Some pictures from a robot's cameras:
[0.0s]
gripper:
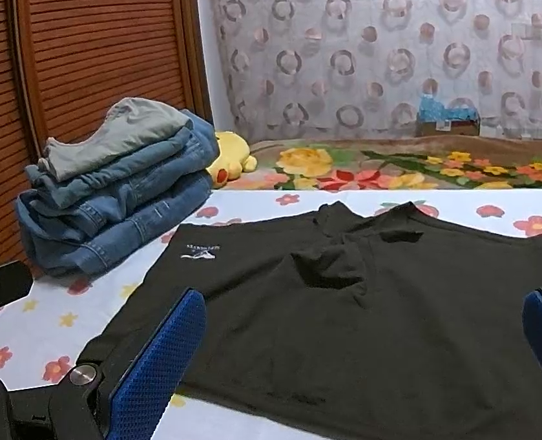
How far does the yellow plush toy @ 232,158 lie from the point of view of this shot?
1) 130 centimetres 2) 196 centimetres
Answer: 1
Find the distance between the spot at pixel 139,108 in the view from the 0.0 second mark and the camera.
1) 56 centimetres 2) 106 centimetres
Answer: 1
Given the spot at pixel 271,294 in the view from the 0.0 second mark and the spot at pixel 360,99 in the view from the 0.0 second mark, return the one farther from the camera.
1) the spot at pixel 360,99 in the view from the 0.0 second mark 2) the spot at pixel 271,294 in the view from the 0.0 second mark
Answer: 1
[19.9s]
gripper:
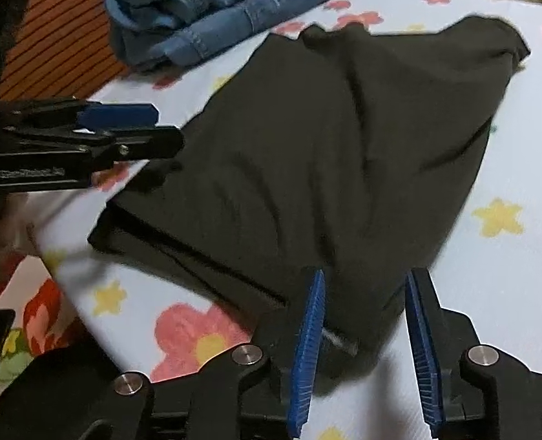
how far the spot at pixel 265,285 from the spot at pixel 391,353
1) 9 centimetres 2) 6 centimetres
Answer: 2
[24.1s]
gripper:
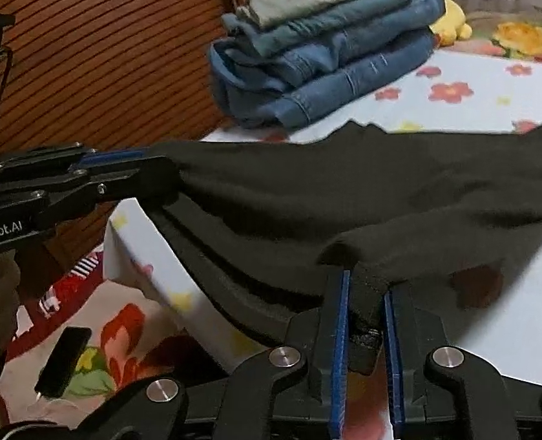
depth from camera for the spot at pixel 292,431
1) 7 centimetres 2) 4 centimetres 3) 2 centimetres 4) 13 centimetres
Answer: 1
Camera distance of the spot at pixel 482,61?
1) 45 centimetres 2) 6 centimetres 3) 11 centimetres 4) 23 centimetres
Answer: 1
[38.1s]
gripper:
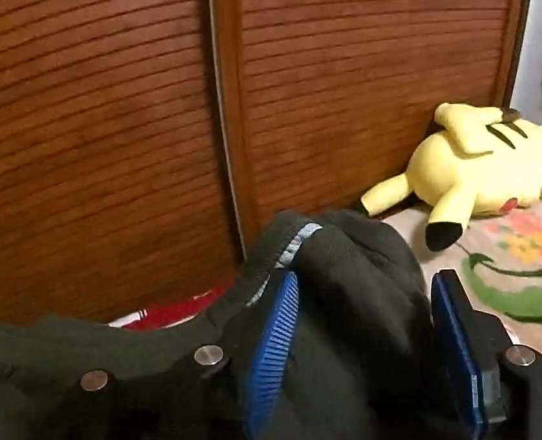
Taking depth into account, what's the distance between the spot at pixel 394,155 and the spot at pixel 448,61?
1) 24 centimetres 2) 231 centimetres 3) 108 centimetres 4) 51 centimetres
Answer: 1
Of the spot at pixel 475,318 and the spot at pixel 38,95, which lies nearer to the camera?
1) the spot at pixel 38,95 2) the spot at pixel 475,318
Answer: 2
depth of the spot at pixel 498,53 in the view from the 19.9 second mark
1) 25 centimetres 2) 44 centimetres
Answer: 1
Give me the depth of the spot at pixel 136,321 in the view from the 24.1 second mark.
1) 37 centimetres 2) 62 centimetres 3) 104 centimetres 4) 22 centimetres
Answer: 2
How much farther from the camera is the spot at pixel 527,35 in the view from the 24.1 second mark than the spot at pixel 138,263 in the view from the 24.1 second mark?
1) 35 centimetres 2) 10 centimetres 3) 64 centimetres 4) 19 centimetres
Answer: 3
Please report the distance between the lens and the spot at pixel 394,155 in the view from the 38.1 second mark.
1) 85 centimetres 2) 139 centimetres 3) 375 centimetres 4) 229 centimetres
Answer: 1
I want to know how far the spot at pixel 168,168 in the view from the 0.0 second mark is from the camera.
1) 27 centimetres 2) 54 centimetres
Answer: 2
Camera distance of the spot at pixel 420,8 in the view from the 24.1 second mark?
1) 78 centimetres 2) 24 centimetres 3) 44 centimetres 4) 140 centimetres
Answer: 3
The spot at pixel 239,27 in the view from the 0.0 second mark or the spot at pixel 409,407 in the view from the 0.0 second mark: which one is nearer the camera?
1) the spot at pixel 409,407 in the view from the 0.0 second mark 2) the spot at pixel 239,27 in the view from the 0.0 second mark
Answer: 1
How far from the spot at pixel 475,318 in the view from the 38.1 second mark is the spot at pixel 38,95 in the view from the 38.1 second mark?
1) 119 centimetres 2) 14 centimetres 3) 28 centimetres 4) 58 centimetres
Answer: 4
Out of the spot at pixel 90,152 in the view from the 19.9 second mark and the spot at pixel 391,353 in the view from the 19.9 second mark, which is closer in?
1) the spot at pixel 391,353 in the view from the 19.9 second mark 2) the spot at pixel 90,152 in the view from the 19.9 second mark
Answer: 1
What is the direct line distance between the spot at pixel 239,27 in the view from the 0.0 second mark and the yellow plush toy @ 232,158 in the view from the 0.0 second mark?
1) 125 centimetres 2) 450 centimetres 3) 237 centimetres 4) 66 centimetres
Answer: 1
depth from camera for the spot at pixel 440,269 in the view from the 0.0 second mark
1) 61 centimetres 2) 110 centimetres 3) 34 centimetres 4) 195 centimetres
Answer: 3
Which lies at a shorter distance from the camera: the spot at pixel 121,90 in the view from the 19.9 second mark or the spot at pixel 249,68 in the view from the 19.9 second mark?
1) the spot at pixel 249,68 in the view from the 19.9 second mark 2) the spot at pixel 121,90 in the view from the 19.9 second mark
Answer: 1
